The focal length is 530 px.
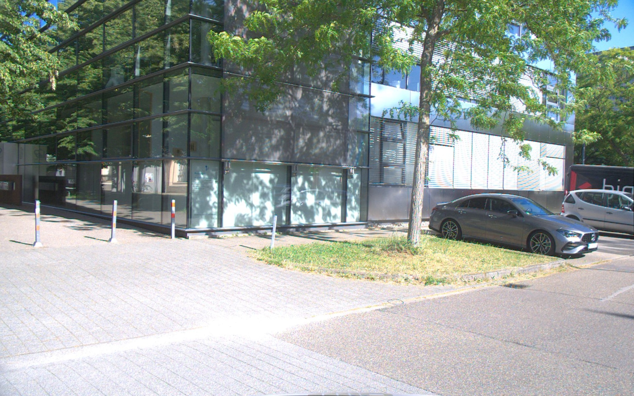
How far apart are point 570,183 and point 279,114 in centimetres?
1442

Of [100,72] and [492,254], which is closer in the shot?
[492,254]

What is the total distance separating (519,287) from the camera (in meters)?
9.35

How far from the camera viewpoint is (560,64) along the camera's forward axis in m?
14.7

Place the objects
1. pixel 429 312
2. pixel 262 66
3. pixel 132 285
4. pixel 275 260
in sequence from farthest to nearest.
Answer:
pixel 262 66
pixel 275 260
pixel 132 285
pixel 429 312

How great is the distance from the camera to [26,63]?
45.6 feet

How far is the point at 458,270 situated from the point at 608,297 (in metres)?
2.53

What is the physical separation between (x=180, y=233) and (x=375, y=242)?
15.9 ft

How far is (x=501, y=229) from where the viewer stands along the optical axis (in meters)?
14.3

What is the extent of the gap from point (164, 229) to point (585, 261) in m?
10.6

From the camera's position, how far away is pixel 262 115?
1402cm

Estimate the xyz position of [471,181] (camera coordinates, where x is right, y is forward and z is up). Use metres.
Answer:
(6.10, 21.78, 0.53)

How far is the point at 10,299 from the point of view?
6758 mm

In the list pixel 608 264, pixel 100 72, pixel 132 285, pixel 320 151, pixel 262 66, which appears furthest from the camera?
pixel 100 72

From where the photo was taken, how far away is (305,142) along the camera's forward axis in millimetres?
15094

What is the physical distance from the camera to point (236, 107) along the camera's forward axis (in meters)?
13.5

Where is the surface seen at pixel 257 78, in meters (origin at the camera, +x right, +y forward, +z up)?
(-1.46, 11.99, 2.50)

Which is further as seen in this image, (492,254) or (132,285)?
(492,254)

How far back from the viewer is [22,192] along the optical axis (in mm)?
21989

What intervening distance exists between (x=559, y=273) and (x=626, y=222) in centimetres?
961

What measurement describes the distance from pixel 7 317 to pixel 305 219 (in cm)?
1019

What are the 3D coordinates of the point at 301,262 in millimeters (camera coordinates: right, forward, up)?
(-393, 10219, -1233)
